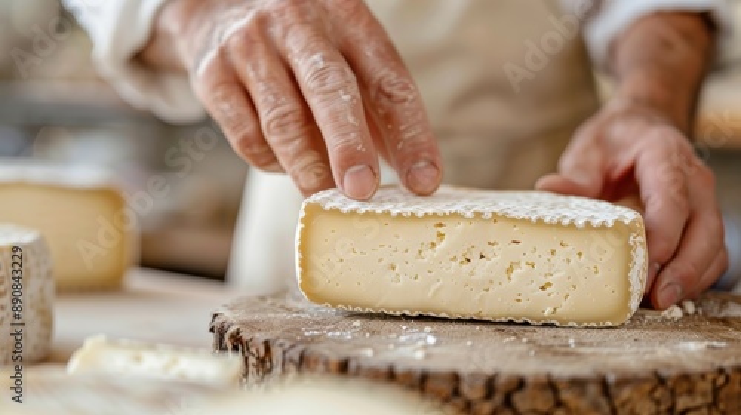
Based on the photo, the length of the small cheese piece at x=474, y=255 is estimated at 7 inches.
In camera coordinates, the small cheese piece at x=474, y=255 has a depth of 29 inches.
